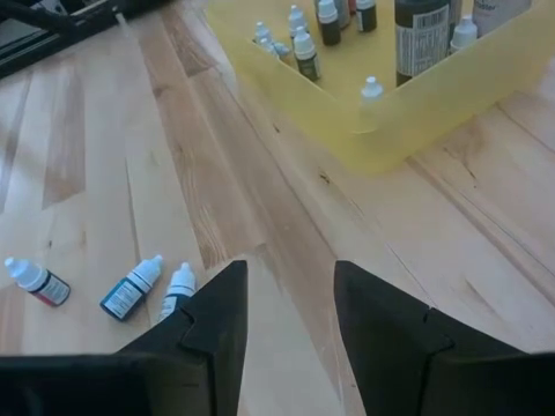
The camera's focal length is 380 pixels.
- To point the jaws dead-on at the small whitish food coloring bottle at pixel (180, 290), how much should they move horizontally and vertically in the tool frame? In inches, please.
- left: 2.2 inches, then down: 2.7 inches
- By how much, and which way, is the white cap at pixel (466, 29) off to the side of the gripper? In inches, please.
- right: 5.3 inches
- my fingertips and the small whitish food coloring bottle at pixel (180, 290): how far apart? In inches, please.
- 5.2 inches
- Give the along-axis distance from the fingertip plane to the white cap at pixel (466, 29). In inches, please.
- 7.6 inches
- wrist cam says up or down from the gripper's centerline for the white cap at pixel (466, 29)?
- up
